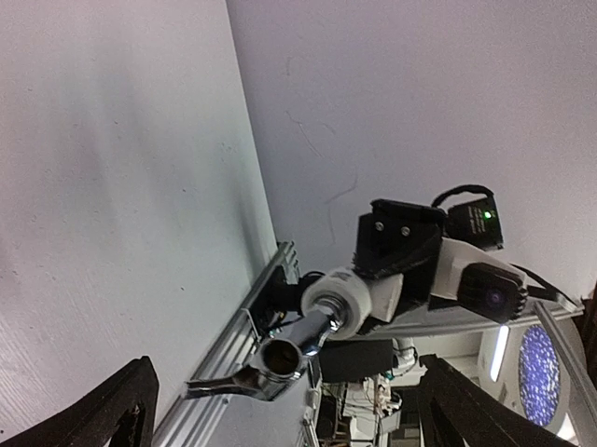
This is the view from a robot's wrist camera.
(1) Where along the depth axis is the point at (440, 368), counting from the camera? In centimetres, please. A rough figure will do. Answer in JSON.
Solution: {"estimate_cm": 8}
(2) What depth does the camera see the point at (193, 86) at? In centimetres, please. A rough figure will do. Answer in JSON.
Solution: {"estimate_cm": 50}
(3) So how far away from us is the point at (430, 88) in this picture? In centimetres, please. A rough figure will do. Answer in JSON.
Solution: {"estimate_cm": 63}
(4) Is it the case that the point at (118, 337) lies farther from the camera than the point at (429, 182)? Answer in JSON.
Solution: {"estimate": false}
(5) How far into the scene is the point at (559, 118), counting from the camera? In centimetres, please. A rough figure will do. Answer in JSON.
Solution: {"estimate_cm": 55}
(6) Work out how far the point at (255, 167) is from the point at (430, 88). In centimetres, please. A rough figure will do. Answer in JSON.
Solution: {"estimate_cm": 45}
